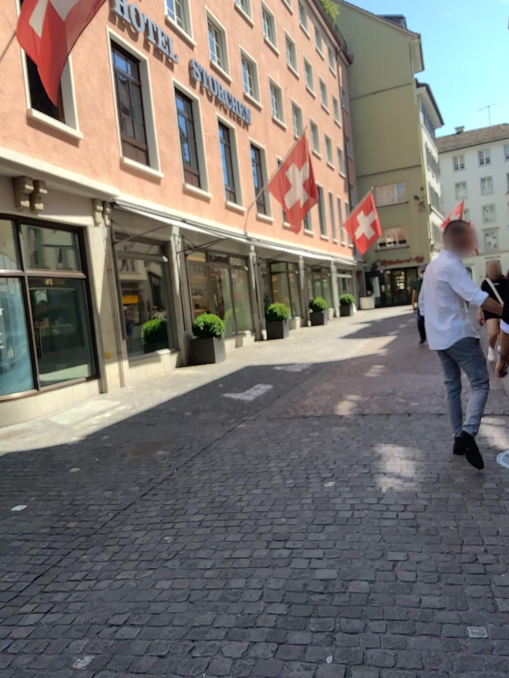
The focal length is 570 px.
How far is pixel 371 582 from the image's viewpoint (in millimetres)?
2543

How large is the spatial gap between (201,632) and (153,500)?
180 cm

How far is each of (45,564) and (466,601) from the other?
7.25 feet

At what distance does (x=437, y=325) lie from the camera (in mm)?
4098

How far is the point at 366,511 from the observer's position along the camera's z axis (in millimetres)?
3375

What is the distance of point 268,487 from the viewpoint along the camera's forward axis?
13.1ft

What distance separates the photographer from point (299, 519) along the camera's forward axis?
3.36 m

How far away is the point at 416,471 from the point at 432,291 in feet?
4.23

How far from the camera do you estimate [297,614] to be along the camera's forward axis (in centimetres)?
234

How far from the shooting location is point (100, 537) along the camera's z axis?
3.46 metres

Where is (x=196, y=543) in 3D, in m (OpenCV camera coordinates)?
(-0.33, 1.16, 3.20)

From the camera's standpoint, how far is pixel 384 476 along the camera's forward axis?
13.0 feet

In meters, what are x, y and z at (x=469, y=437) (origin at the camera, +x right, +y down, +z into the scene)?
(1.54, 0.72, 4.11)

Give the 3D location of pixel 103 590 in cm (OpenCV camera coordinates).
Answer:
(-74, 123, 277)

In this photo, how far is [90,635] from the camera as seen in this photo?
2.38 meters

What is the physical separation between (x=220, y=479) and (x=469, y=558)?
81.4 inches
